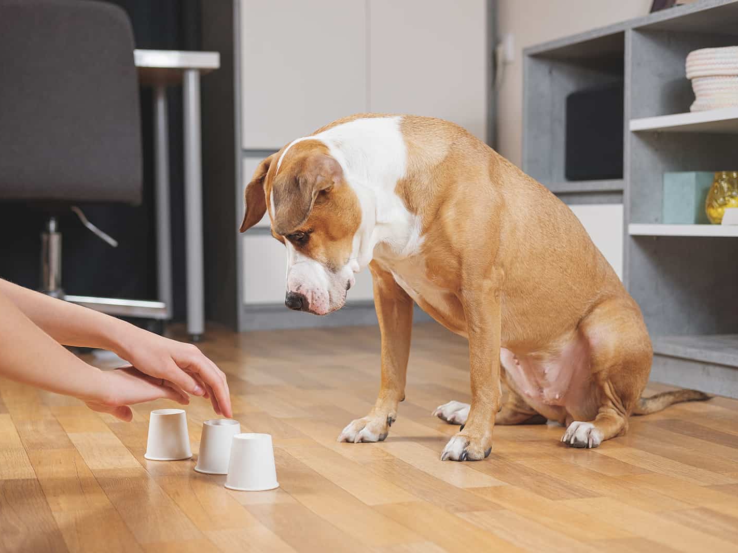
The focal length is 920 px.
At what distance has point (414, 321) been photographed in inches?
175

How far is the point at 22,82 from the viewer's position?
305 cm

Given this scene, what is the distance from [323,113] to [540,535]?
304 centimetres

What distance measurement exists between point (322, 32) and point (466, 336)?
2.47 metres

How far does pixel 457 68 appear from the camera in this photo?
13.9ft

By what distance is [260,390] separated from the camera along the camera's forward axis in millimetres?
2469

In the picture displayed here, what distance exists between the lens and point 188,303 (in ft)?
11.9

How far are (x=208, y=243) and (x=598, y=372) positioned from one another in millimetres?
2884

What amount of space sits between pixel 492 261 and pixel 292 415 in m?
0.65

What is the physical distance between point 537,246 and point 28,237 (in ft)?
9.74

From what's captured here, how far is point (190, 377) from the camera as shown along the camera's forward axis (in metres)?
1.25

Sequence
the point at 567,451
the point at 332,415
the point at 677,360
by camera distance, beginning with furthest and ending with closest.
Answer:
the point at 677,360
the point at 332,415
the point at 567,451

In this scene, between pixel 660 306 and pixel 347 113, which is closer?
pixel 660 306

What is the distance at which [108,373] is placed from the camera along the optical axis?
1152 millimetres

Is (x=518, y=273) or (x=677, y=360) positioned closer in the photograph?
(x=518, y=273)

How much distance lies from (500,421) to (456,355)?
1.09 metres

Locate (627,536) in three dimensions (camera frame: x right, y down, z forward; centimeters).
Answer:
(35, 35, 123)

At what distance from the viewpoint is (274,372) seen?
2800mm

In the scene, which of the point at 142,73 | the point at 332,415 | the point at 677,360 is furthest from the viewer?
the point at 142,73

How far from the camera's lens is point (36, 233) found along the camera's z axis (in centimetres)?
417

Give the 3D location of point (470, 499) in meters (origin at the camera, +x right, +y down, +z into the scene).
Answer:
(0.15, 0.34, 1.41)

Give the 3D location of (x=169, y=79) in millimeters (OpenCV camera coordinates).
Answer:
(-819, -809, 3756)

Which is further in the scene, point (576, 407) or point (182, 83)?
point (182, 83)
